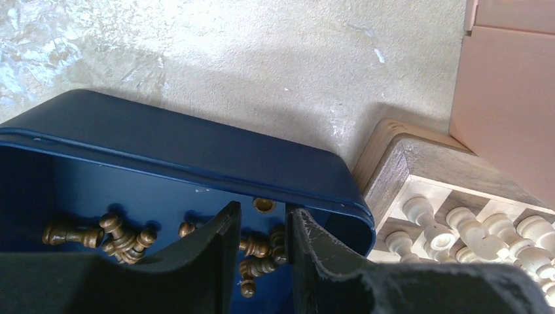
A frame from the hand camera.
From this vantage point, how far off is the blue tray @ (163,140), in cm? ~13.1 centimeters.
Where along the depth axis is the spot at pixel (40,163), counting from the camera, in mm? ~155 millimeters.
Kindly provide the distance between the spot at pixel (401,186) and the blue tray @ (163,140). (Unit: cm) ~13.6 centimeters.
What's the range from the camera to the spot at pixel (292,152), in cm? ~16.4 centimeters.
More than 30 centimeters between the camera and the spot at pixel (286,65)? No.
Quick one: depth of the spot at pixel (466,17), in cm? ~14.7 centimeters.
